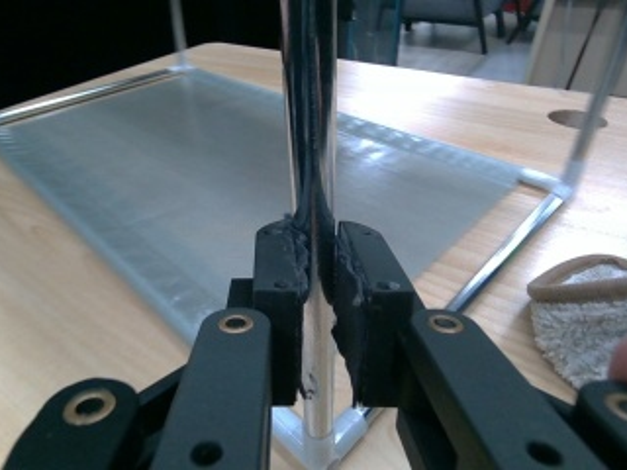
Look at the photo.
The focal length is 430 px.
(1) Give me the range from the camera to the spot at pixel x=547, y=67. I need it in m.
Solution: Roughly 1.456 m.
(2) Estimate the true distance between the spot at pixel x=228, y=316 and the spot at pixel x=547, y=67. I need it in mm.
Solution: Roughly 1688 mm.
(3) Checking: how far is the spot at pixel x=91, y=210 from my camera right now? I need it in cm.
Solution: Roughly 30.2 cm.
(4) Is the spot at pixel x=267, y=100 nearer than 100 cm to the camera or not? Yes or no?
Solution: Yes.
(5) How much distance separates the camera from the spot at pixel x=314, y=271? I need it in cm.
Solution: Roughly 9.4 cm.
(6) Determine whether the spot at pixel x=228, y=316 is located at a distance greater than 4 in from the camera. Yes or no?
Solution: No.
